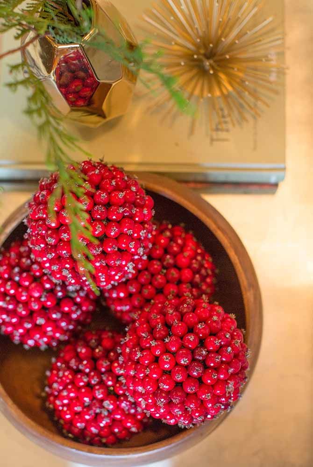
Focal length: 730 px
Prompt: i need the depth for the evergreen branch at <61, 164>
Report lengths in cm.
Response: 50.5 cm or so.

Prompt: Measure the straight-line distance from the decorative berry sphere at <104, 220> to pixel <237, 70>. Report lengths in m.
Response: The distance is about 0.236 m.

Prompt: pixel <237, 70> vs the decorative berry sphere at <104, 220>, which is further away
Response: Pixel <237, 70> sits farther back.

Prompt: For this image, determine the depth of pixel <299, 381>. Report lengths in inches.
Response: Pixel <299, 381> sits about 29.2 in away.

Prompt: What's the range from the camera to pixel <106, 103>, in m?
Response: It's roughly 0.662 m from the lens.

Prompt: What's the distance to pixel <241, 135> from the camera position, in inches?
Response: Its depth is about 28.5 in.

